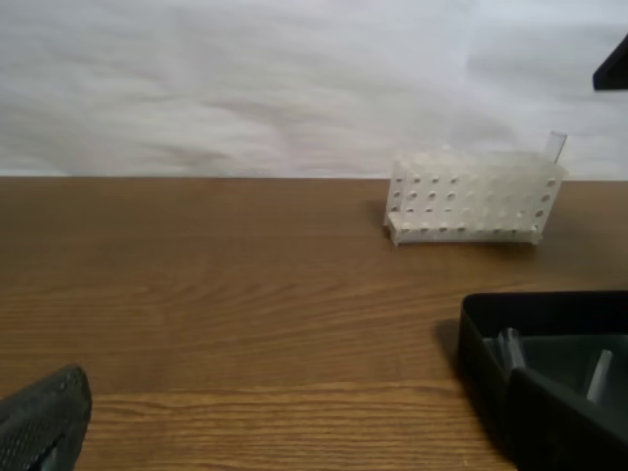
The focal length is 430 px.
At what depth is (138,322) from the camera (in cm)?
35.4

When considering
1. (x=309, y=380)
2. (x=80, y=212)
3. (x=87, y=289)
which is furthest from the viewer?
(x=80, y=212)

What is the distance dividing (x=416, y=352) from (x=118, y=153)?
1.582 ft

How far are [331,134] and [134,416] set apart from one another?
0.452 meters

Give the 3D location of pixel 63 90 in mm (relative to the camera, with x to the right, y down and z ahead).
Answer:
(-328, -189, 536)

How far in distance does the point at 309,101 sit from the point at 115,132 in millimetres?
271

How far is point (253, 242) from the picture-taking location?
47.6 cm

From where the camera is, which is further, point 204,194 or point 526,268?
point 204,194

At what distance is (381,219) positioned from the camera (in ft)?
1.786

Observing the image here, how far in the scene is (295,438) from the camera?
0.893ft

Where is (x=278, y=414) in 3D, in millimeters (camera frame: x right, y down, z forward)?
(-25, 122, 288)

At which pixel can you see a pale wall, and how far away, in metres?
(211, 79), 0.551 metres

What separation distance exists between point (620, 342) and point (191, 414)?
0.357m

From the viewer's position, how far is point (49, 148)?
0.573 m

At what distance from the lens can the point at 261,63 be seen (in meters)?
0.548

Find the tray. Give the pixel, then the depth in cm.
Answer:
(539, 406), 8.2 cm

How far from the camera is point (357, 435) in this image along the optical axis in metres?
0.279

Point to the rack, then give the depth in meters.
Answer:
(475,198), 0.476 meters

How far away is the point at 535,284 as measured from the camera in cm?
44.2

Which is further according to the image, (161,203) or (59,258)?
(161,203)
